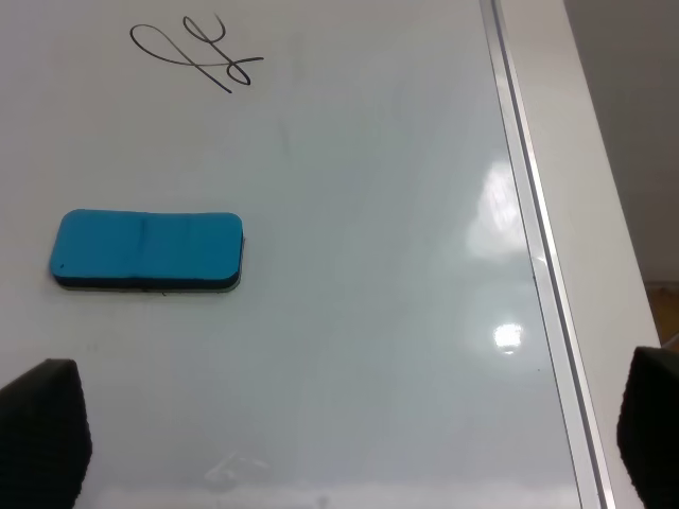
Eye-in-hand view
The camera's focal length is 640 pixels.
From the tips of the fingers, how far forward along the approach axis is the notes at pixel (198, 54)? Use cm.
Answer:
Around 43.2 cm
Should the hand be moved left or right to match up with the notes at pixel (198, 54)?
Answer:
Left
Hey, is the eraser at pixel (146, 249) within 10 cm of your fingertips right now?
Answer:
No
